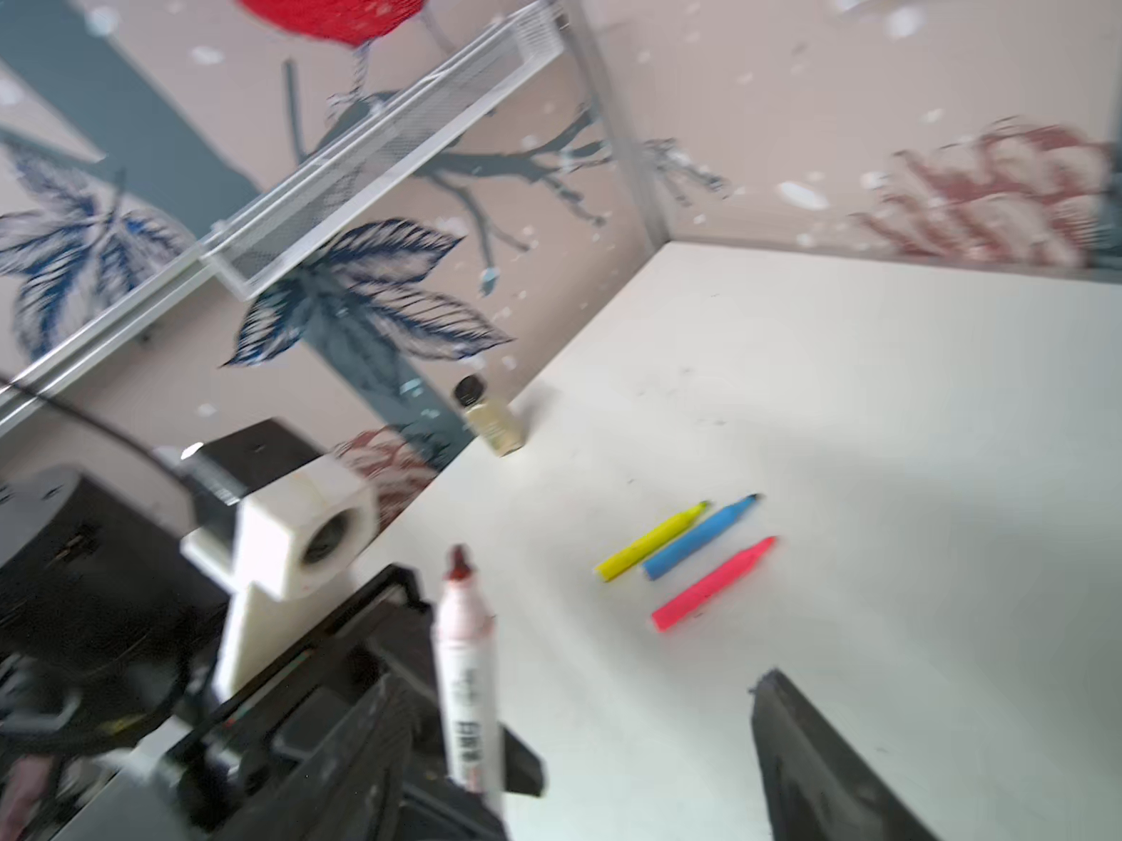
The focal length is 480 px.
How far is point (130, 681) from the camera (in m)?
0.191
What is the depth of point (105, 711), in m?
0.196
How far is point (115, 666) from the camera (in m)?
0.185
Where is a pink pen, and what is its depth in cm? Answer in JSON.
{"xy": [730, 571], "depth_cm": 39.3}
